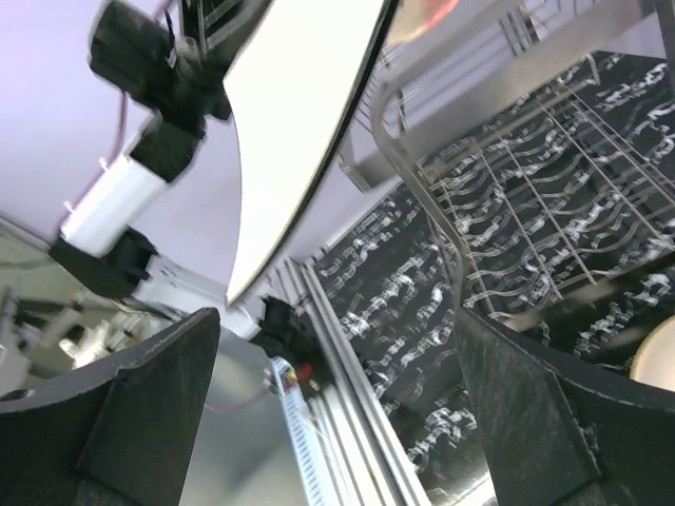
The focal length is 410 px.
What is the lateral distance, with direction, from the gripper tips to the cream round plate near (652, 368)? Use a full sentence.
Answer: The left/right displacement of the cream round plate near (652, 368) relative to the tool tip is 32.4cm right.
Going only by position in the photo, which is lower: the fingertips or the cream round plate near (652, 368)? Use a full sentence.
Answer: The cream round plate near (652, 368) is lower in the photo.
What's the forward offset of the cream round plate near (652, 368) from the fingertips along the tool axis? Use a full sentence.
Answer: Along where the gripper points, the separation between its tips and the cream round plate near (652, 368) is 10.2cm.
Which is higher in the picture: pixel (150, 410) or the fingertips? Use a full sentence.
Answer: In the picture, the fingertips appear higher than pixel (150, 410).
